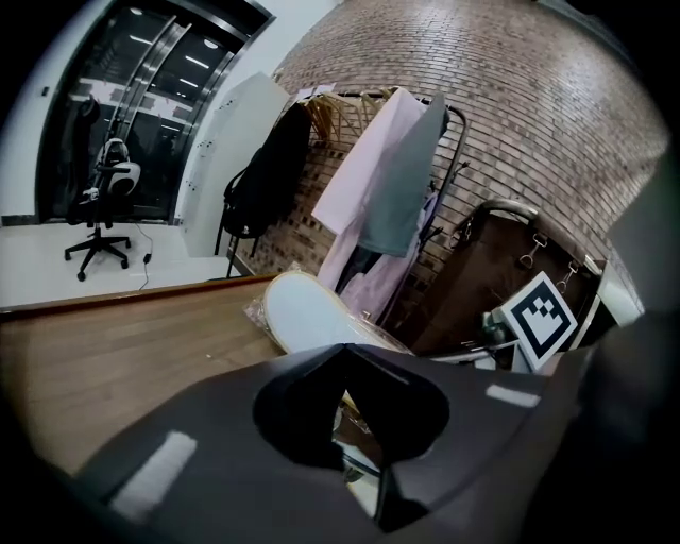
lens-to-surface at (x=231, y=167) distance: 1128 mm
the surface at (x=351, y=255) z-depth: 566 mm
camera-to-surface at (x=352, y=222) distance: 409 mm
